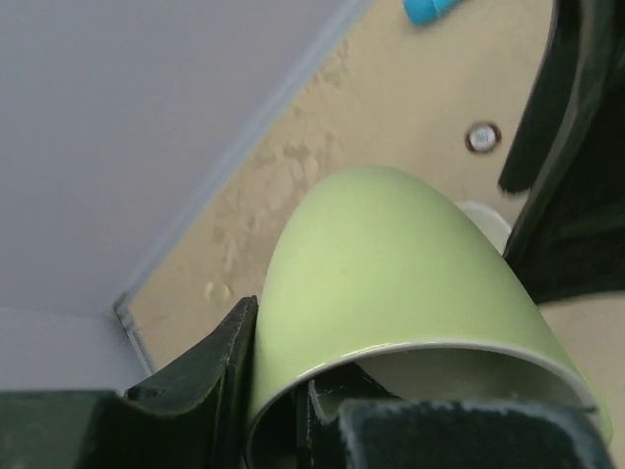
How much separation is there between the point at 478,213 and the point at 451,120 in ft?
0.634

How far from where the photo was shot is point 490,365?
0.419 ft

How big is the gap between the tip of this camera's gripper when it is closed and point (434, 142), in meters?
0.430

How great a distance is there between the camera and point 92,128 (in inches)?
20.72

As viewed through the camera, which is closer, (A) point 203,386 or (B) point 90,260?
(A) point 203,386

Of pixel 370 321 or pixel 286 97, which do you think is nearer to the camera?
pixel 370 321

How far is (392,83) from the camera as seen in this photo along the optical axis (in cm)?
57.2

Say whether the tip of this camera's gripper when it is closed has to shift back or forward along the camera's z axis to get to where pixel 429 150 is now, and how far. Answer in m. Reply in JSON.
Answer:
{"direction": "forward", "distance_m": 0.374}

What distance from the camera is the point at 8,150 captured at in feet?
1.579

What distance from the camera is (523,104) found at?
1.573 ft

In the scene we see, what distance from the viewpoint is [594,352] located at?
1.288ft

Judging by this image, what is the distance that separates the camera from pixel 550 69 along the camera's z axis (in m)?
0.179

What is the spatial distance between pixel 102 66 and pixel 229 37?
170 mm

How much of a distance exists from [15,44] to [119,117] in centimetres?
13.8

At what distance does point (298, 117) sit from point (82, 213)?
13.67 inches

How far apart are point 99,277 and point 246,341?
684 mm

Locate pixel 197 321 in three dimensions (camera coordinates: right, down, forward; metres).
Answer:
(-0.176, 0.134, 0.635)

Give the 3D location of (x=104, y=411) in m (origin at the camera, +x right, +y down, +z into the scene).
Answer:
(-0.017, 0.015, 0.034)

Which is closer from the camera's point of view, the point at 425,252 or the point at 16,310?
the point at 425,252

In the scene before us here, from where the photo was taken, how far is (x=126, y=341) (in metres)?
0.733

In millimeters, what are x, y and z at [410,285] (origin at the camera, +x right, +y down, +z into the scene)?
(20, 11, 88)

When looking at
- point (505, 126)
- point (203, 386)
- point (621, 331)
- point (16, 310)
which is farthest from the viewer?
point (16, 310)

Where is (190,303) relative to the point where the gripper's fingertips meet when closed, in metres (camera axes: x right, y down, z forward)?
(-0.178, 0.083, 0.505)

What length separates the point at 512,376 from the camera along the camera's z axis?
119 mm

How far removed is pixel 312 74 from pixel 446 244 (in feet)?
1.961

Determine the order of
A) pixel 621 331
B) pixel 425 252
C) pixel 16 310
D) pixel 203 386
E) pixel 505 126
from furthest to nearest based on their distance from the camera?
pixel 16 310 > pixel 505 126 > pixel 621 331 > pixel 425 252 > pixel 203 386

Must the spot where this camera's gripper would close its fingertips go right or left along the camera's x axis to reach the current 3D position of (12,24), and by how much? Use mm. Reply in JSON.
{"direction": "left", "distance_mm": 288}
